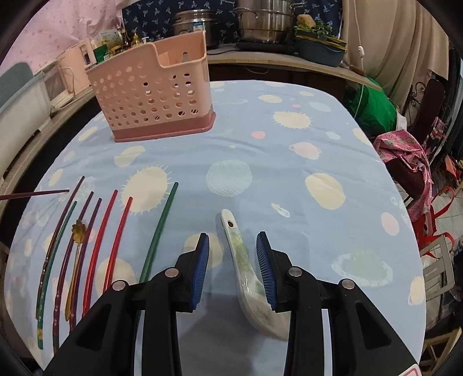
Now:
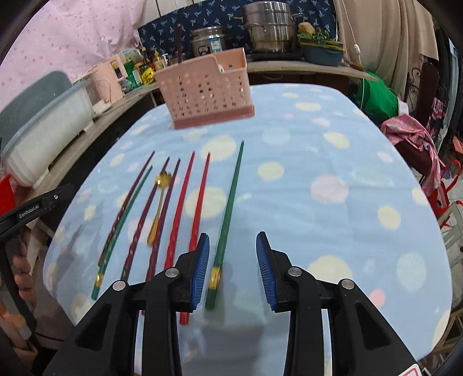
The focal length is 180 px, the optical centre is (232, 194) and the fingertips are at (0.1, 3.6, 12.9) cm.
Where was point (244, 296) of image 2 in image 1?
out of view
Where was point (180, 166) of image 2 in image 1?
[99, 212]
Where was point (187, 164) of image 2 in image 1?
[105, 210]
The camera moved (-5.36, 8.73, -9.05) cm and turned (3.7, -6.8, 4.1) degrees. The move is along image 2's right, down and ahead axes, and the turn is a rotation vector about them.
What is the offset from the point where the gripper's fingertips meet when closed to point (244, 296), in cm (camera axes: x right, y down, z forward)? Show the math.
Match in image 1: out of view, so can't triangulate
Depth by eye ≈ 13.9 cm
Right of the camera ≈ 1.0 cm
Down from the camera ≈ 9.0 cm
Offset = (right, down, depth) - fingertips = (1.0, 9.0, 13.9) - (0.1, 3.6, 12.9) = (0.9, 5.4, 1.0) cm
Between the fingers? no
